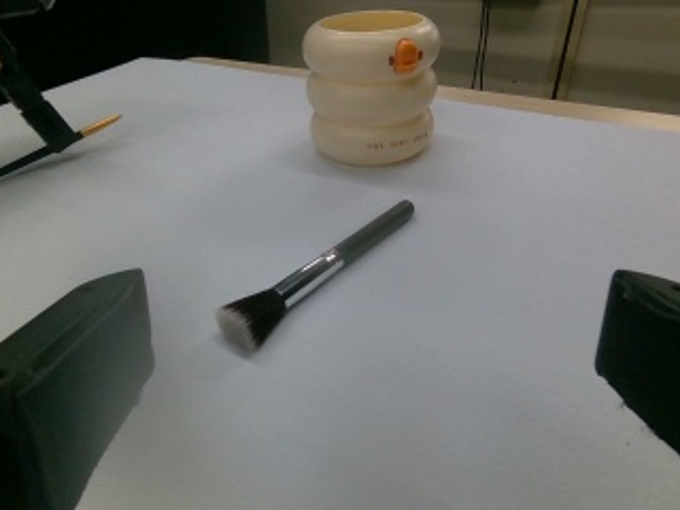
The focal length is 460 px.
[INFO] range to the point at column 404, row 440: 0.180 metres.
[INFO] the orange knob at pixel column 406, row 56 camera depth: 0.311 metres.
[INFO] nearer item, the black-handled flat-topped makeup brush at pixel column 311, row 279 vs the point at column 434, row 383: The point at column 434, row 383.
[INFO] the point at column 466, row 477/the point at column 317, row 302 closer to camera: The point at column 466, row 477.
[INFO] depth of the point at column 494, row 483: 0.166 metres.
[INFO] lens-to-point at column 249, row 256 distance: 0.281 metres.
